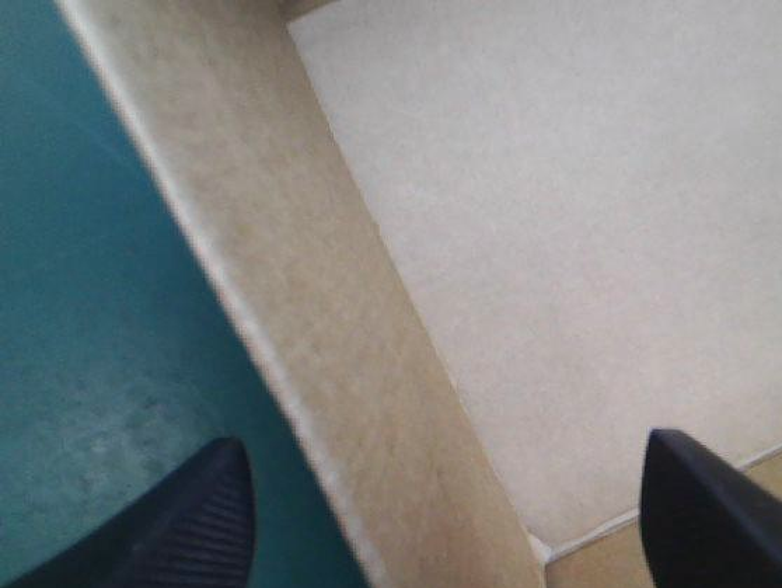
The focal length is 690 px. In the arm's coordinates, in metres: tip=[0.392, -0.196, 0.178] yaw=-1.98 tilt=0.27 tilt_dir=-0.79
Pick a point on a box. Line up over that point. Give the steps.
Box: at (565, 228)
Where the gripper would land: (417, 374)
Offset right in the image ≈ 0.046 m
Offset up in the image ≈ 0.043 m
Image right, in the arm's axes = (cos(yaw), sin(yaw)) = (cos(-1.98), sin(-1.98)) = (-0.398, -0.917)
Image up, in the arm's axes = (-sin(yaw), cos(yaw)) = (0.917, -0.398)
Move = offset right · image right + offset up · image up = 0.046 · (-0.398, -0.917) + 0.043 · (0.917, -0.398) = (0.021, -0.059) m
Goal = tip + move = (0.392, -0.196) + (0.021, -0.059) = (0.413, -0.255) m
Distance to move = √(0.021² + (-0.059)²) = 0.063 m
Already lined up (within 0.02 m)? 0.063 ≥ 0.02, so no
